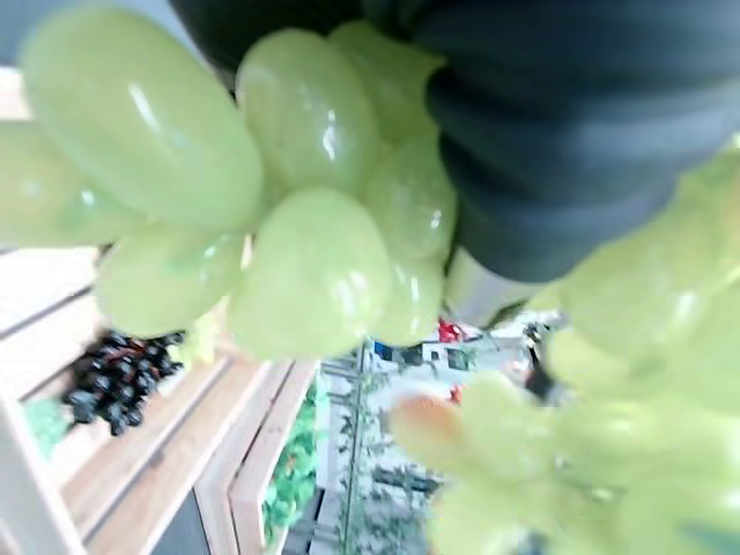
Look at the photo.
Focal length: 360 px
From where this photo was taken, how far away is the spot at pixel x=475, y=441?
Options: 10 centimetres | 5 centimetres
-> 10 centimetres
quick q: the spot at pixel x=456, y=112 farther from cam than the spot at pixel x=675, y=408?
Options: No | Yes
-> No
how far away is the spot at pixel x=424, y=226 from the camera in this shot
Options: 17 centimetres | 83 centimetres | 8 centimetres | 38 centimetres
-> 8 centimetres
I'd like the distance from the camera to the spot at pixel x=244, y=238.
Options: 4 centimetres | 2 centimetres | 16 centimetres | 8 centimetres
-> 8 centimetres
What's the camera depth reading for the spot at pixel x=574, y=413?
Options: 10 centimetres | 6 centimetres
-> 10 centimetres
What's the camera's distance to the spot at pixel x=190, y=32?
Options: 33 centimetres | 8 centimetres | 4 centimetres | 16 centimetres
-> 8 centimetres
